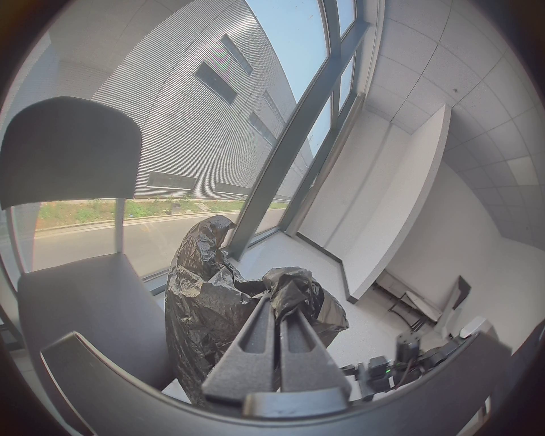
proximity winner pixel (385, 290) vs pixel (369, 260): pixel (369, 260)
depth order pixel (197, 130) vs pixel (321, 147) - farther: pixel (321, 147)
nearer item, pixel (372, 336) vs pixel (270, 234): pixel (372, 336)
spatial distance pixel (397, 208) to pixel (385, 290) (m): 1.69
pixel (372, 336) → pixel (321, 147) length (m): 2.81
